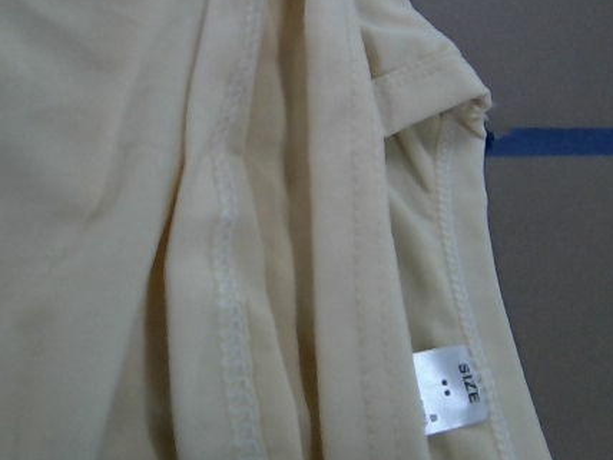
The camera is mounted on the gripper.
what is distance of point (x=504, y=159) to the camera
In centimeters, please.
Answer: 21.6
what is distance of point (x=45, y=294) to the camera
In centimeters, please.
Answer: 15.4
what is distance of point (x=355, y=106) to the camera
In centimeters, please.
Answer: 19.1
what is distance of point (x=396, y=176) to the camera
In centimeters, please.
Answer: 20.0
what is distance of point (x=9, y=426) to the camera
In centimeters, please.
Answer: 14.5
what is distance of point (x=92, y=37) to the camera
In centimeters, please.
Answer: 16.9
